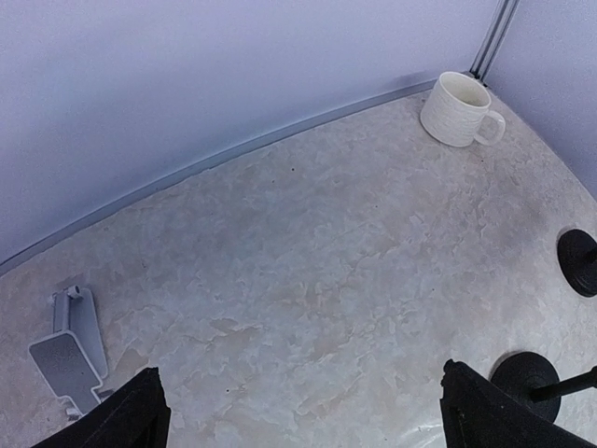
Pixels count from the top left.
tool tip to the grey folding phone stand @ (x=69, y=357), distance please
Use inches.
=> 11.1
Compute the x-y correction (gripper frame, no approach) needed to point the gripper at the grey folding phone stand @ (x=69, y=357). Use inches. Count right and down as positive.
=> [-8.8, 5.3]
